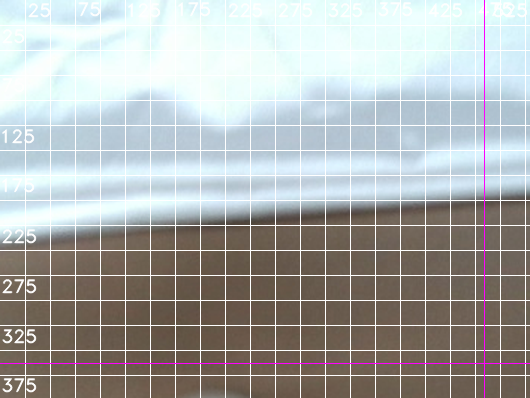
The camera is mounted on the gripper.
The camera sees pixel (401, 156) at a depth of 28.3 centimetres.
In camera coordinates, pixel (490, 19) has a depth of 29.7 centimetres.
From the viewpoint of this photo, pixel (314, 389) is 27.2 centimetres away.
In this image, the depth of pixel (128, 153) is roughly 29.7 centimetres.
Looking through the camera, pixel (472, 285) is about 27.7 centimetres away.
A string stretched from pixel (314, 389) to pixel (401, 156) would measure 12.1 centimetres.
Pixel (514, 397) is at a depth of 26.5 centimetres.
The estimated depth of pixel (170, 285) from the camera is 28.6 centimetres.
